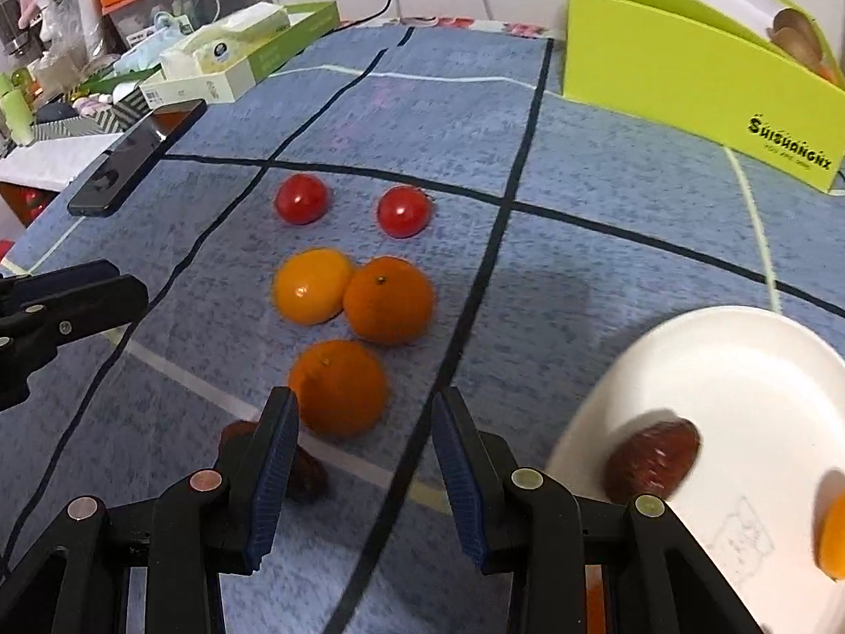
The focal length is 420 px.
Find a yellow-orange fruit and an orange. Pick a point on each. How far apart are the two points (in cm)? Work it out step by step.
Yellow-orange fruit: pixel (311, 285), depth ≈ 17.6 cm
Orange: pixel (339, 387), depth ≈ 14.0 cm
Gap in the image plane ≈ 3.7 cm
Depth gap = 17.6 - 14.0 = 3.6 cm
Straight-line distance = √(gap in the image plane² + depth gap²) = √(3.7² + 3.6²) = 5.2 cm
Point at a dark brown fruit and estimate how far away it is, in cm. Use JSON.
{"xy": [307, 478], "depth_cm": 13.4}
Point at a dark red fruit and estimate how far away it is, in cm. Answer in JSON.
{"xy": [651, 458], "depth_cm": 10.4}
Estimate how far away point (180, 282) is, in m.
0.224
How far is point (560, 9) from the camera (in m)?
0.448
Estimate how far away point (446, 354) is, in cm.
17.0
